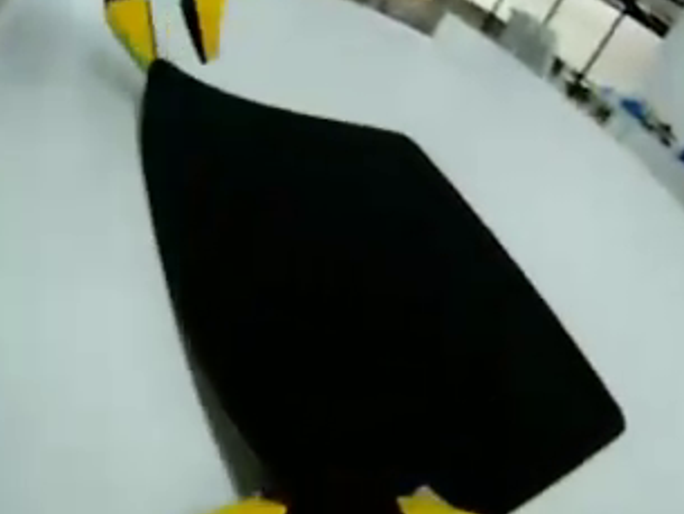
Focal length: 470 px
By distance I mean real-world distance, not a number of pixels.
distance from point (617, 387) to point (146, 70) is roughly 12.4 in
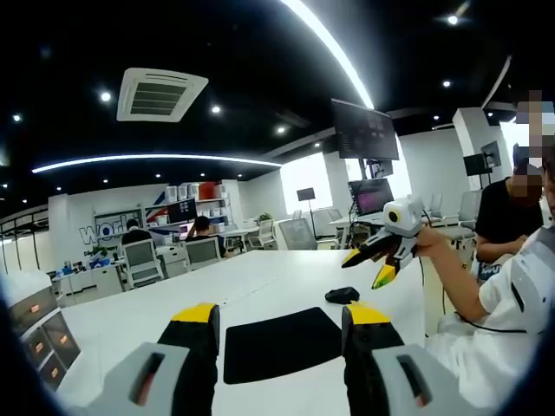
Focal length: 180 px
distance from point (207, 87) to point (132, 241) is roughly 90.3 in
